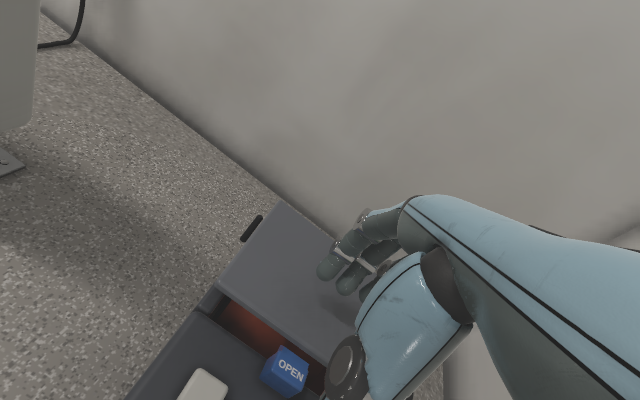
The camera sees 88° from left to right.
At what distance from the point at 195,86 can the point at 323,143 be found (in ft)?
0.700

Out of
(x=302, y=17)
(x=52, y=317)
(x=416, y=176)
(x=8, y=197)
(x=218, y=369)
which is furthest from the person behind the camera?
(x=416, y=176)

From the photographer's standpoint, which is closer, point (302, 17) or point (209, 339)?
point (209, 339)

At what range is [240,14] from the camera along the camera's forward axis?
42.9cm

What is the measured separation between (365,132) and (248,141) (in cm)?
18.7

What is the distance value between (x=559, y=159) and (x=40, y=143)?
0.605 m

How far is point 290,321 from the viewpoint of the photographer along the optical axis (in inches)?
9.19

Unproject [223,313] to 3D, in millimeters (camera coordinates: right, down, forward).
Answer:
(-84, 99, 288)

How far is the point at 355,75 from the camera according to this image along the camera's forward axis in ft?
1.396

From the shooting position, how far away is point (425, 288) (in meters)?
0.099

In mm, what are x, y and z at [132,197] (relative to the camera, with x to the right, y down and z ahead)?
(-221, -3, 390)

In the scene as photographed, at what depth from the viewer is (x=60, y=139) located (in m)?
0.384

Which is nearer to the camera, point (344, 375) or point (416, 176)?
point (344, 375)

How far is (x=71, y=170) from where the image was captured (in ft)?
1.207

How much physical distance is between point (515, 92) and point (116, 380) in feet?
1.619

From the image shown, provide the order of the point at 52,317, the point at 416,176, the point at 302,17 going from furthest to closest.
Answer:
the point at 416,176 → the point at 302,17 → the point at 52,317

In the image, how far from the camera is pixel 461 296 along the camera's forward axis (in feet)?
0.303

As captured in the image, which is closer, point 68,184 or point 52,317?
point 52,317

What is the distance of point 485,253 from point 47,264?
0.362 meters

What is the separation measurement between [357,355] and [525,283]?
63mm

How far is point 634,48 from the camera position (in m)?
0.334

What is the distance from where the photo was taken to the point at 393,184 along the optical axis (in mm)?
487

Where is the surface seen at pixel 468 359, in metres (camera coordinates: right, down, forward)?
(0.226, 0.243, 0.505)
